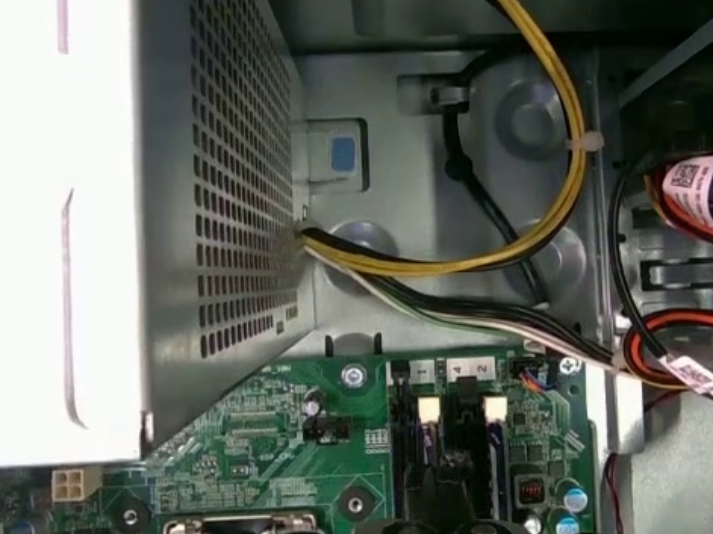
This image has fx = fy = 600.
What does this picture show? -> It shows the inside of a computer case, with a perforated metal box, bundles of coloured cables and a green circuit board.
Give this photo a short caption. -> Inside an open desktop computer
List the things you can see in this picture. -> metal box with holes, cables, green circuit board, metal case
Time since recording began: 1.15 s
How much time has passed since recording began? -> 1.15 seconds have passed since recording began.
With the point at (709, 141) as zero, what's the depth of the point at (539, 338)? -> 2 in
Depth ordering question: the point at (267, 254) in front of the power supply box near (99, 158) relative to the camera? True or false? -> False
